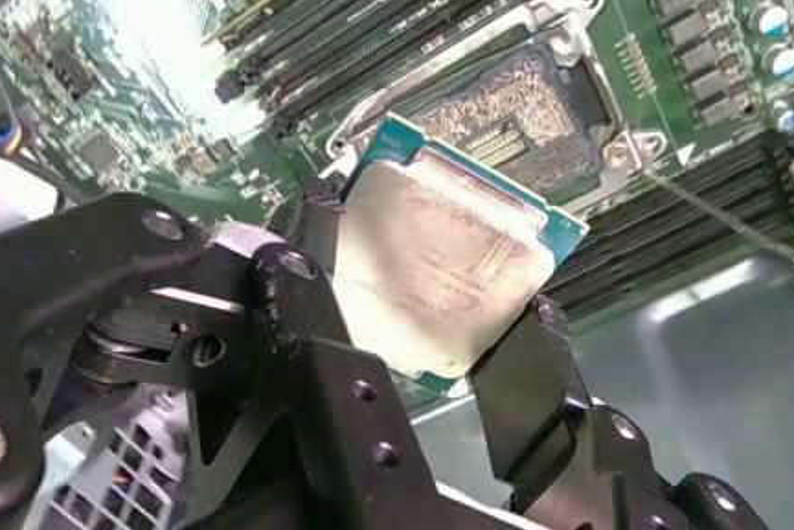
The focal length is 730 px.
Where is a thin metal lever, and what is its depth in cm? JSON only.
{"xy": [708, 212], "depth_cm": 26.6}
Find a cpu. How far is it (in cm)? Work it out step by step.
Location: (436, 260)
Edge pixels: (340, 208), (519, 313)
Size in pixels = √((519 - 340)² + (313 - 208)²) = 208 px
Actual size ≈ 4.2 cm
Distance = focal length · actual size / size in pixels = 730 · 4.2 / 208 = 14.7 cm
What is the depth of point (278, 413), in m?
0.09
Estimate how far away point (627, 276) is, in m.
0.28
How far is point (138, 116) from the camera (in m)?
0.25
